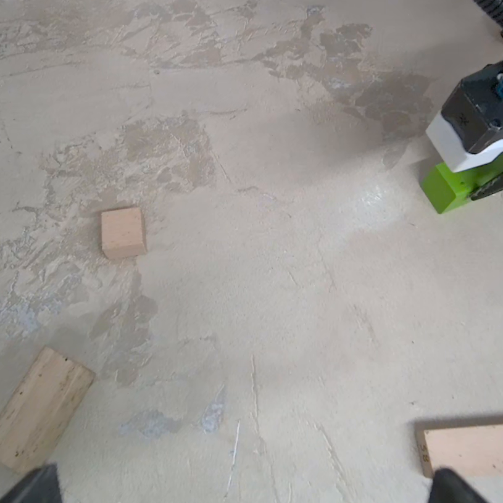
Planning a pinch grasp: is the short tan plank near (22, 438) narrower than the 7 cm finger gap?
Yes
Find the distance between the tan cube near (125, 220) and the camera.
31.0 cm
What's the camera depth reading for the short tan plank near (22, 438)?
23.6 cm
